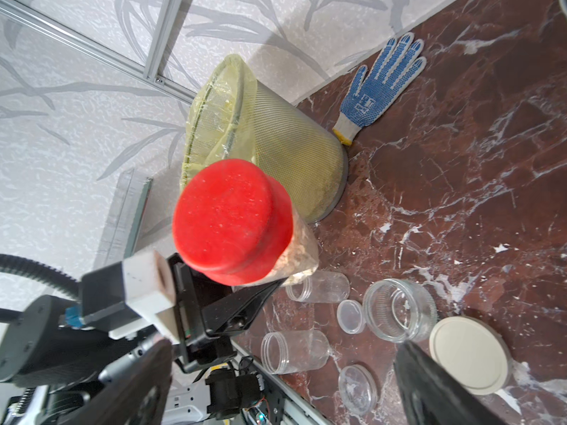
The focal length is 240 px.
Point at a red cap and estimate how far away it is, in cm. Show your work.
Pixel: (231, 228)
Endpoints: (183, 189), (280, 254)
Size in pixels = sqrt((280 - 183)**2 + (254 - 189)**2) = 117 px
Physical size ~ 6.9 cm
Depth = focal length * physical size / size in pixels = 240 * 6.9 / 117 = 14.2 cm
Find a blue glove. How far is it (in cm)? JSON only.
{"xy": [371, 95], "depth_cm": 50.8}
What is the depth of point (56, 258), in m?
0.634
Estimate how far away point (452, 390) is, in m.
0.067
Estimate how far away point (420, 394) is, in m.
0.079
